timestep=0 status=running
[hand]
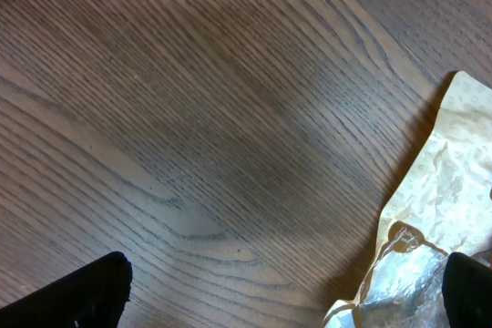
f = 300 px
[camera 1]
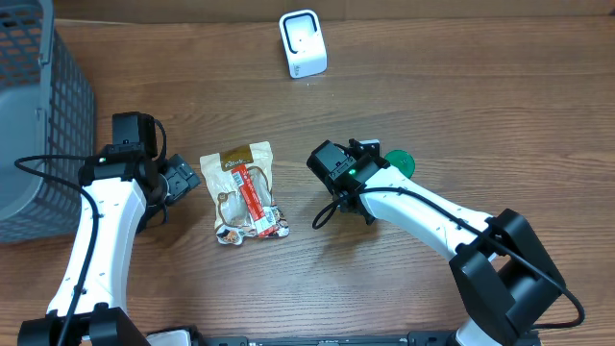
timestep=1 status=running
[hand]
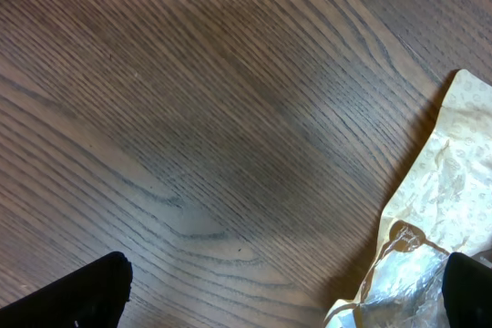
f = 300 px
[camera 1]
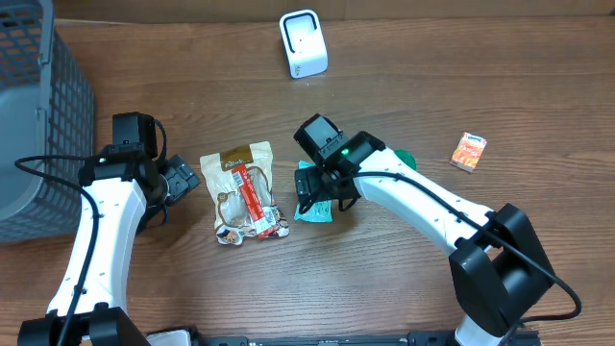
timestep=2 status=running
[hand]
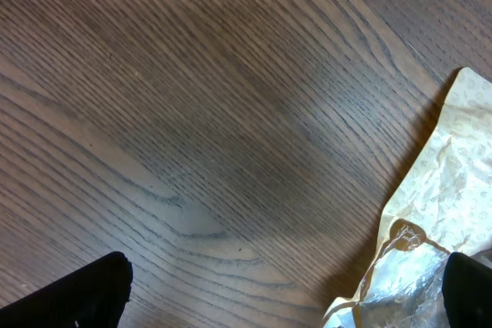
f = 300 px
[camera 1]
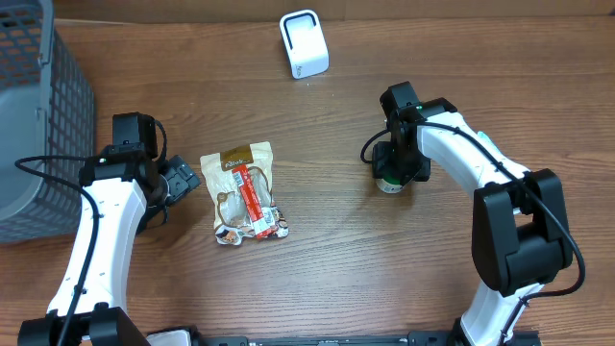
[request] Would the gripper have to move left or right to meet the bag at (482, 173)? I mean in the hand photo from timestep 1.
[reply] Right
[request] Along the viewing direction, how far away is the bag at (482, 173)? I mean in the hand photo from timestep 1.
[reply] ~169 mm
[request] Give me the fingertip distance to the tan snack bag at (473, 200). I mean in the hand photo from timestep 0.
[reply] ~139 mm
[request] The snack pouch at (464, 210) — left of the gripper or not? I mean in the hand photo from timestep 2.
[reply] No
